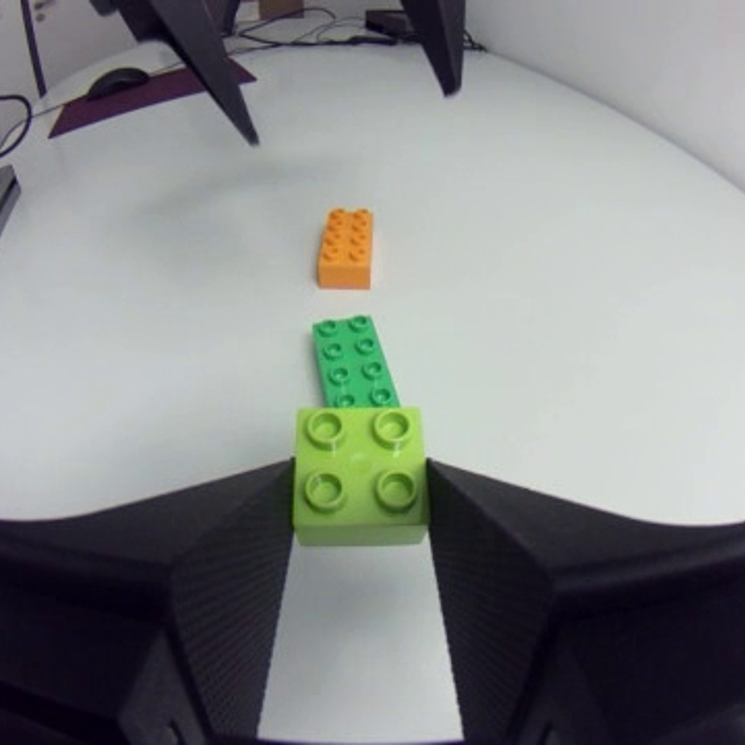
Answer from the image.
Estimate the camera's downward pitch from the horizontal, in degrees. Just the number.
50
